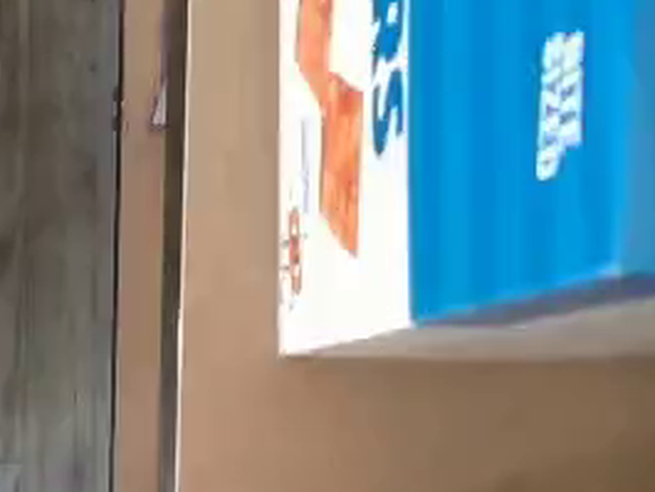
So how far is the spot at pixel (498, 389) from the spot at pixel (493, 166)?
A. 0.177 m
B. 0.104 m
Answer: A.
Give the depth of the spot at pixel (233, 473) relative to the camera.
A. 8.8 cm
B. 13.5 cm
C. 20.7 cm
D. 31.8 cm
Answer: D.
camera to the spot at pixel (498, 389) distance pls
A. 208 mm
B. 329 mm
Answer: B.
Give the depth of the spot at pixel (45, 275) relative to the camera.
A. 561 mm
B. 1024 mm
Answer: B.
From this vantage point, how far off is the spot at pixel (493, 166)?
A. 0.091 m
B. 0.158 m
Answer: B.
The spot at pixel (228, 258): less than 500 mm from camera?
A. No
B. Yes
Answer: B.
